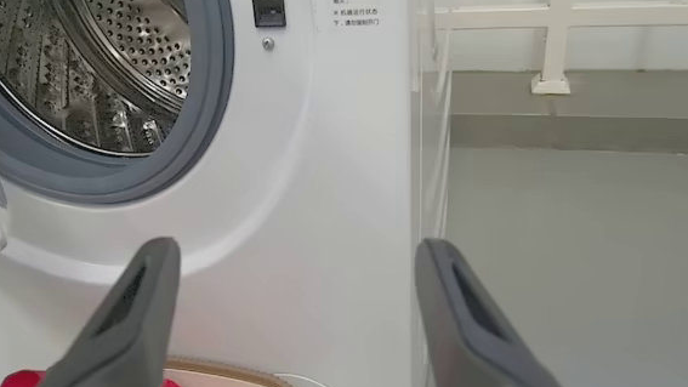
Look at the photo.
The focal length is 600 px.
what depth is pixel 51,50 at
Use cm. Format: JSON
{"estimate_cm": 70.8}
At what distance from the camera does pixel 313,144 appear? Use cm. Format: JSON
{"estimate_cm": 41.8}
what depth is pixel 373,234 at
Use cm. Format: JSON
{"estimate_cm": 44.5}
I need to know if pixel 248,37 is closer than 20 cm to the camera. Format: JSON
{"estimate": false}
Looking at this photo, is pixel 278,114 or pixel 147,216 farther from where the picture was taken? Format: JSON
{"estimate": "pixel 147,216"}
